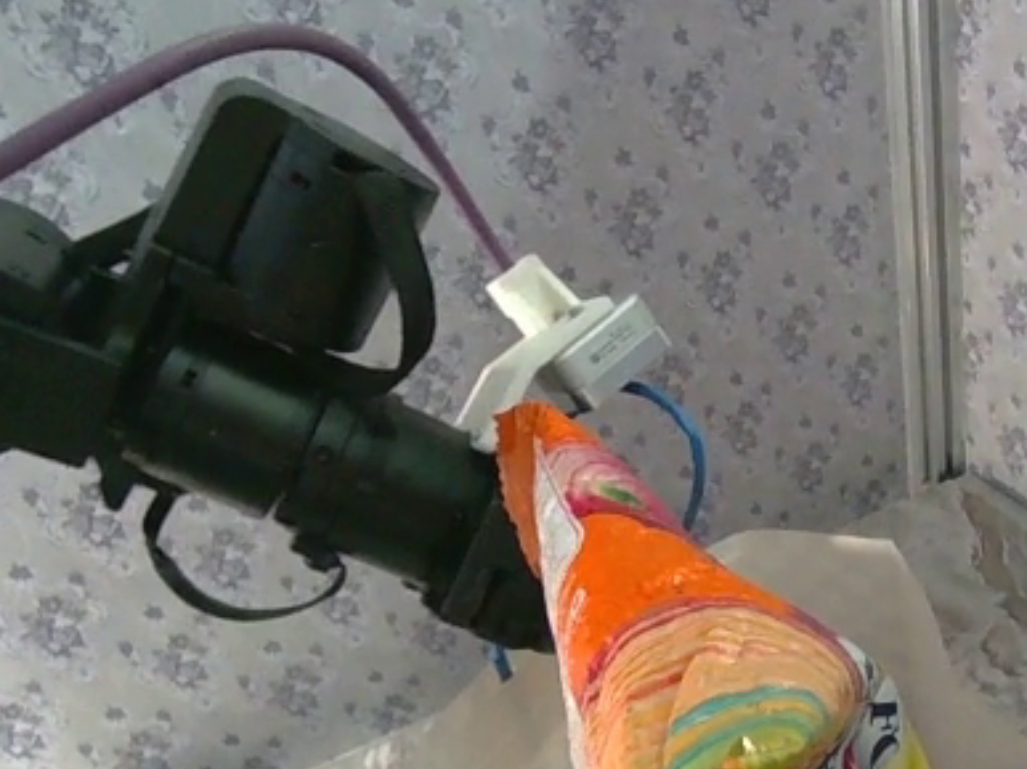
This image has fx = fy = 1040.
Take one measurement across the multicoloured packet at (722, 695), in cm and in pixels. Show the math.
Physical span ≈ 3.0 cm
Opposite edges: (572, 742), (864, 652)
Span in the image = √((864 - 572)² + (742 - 652)²) = 306 px
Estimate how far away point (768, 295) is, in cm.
81.2
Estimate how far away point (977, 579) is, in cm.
79.5
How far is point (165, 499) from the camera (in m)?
0.356
